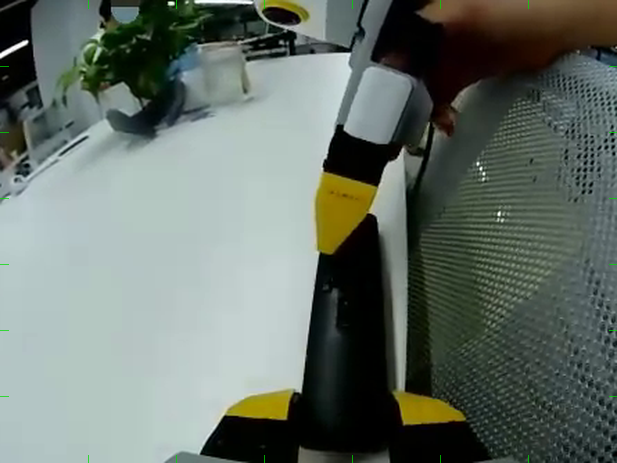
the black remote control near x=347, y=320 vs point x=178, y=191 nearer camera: The black remote control near x=347, y=320
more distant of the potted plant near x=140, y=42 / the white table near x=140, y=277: The potted plant
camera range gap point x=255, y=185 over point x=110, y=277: 75 millimetres
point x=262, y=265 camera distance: 199 millimetres
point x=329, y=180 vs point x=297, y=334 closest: Point x=329, y=180
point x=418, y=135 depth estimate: 114 millimetres
